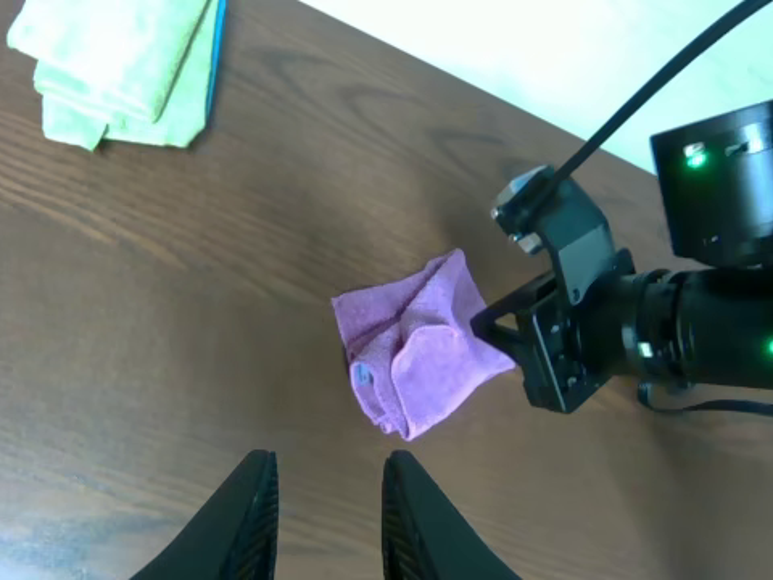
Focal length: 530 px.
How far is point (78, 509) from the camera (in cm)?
35.1
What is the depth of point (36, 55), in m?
0.379
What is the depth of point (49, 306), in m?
0.388
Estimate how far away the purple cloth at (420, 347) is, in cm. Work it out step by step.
Actual span ≈ 12.8 cm
Edges: (391, 284), (450, 413)
Span in pixels = √((450 − 391)² + (413 − 284)²) = 142 px
Distance from the camera = focal length × actual span ÷ span in pixels = 530 × 12.8 ÷ 142 = 47.8 cm
